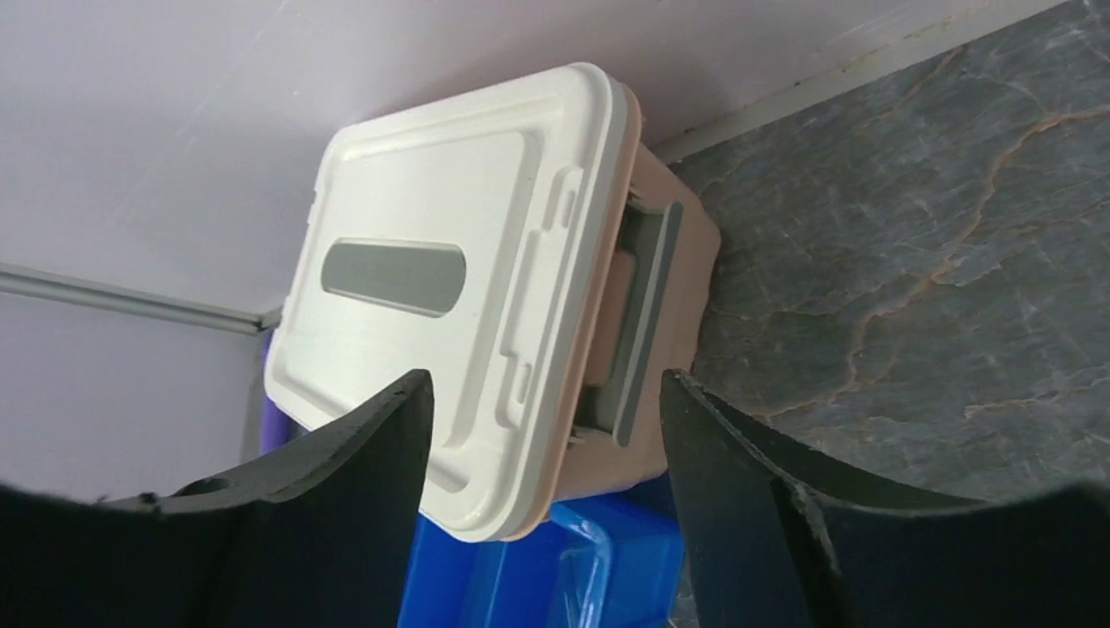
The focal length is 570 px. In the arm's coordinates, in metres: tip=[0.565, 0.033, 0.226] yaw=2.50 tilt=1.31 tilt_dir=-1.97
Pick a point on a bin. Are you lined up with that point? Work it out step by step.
Bin: at (458, 262)
Spot straight below the gripper: (814, 445)
Offset right in the picture ~ -0.104 m
Offset up in the picture ~ 0.082 m
Picture right, in the arm's axes = (cos(yaw), sin(yaw)) = (cos(2.50), sin(2.50)) = (-0.801, 0.598)
Picture up, in the arm's axes = (-sin(yaw), cos(yaw)) = (-0.598, -0.801)
Move = offset right * picture right + offset up * picture up = -0.104 * (-0.801, 0.598) + 0.082 * (-0.598, -0.801) = (0.034, -0.128) m
Goal = tip + move = (0.565, 0.033) + (0.034, -0.128) = (0.599, -0.095) m
Length of the move = sqrt(0.034**2 + (-0.128)**2) = 0.132 m
Lined up (within 0.02 m)? 0.132 >= 0.02, so no
